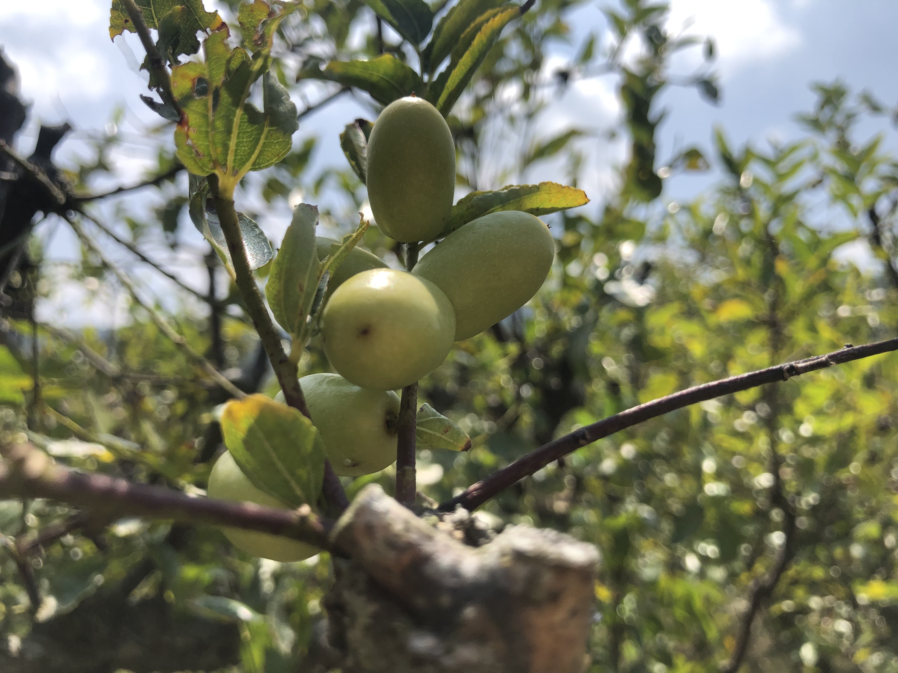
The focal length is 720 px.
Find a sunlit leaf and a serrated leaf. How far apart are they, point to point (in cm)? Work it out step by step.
Sunlit leaf: at (516, 200), depth: about 17.9 cm
Serrated leaf: at (229, 112), depth: about 14.6 cm
Difference in the image plane: about 6.2 cm
Depth difference = 17.9 - 14.6 = 3.3 cm
Distance = sqrt(difference in the image plane^2 + depth difference^2) = sqrt(6.2^2 + 3.3^2) = 7.0 cm
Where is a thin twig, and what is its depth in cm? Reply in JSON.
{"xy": [268, 332], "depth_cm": 14.3}
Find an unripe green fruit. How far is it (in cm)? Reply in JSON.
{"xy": [410, 171], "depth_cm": 16.7}
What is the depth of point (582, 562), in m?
0.10
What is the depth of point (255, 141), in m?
0.15
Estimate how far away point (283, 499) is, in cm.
13.7
